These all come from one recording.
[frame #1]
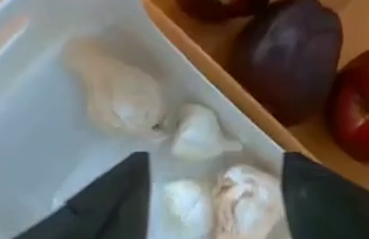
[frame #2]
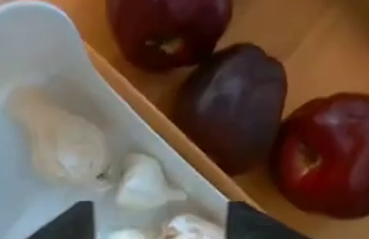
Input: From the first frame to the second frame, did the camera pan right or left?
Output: Right
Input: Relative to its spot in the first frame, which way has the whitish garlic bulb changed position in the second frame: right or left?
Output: Left
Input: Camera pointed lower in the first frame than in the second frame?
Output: Yes
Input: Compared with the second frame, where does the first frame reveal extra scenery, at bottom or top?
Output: Bottom
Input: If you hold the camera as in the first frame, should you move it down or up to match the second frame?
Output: Up
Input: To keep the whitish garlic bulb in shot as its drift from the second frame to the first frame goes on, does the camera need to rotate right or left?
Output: Right
